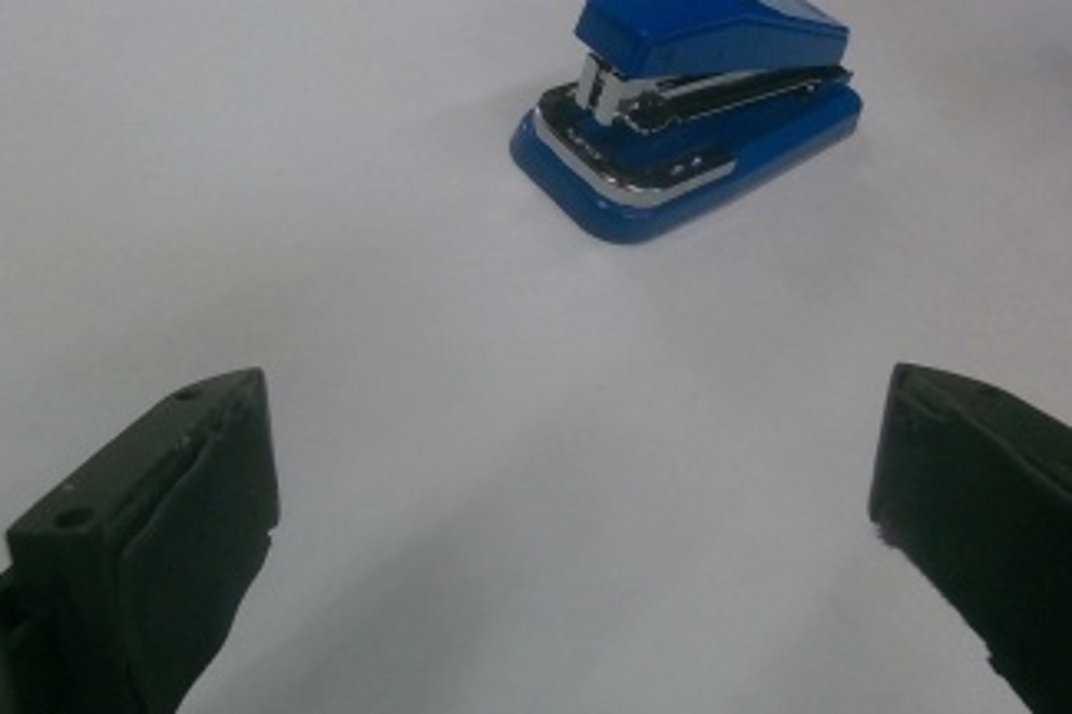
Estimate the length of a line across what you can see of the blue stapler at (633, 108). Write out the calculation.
Actual size ≈ 10.9 cm
Edges: (525, 163), (824, 14)
Size in the image = √((824 - 525)² + (163 - 14)²) = 334 px
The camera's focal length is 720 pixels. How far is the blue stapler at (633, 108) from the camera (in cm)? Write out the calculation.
Distance from the camera = focal length · actual size / size in the image = 720 · 10.9 / 334 = 23.5 cm
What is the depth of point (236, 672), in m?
0.13
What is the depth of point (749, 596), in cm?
15.2
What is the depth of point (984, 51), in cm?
33.1
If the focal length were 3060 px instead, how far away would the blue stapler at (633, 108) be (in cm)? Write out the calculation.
Distance from the camera = focal length · actual size / size in the image = 3060 · 10.9 / 334 = 99.9 cm
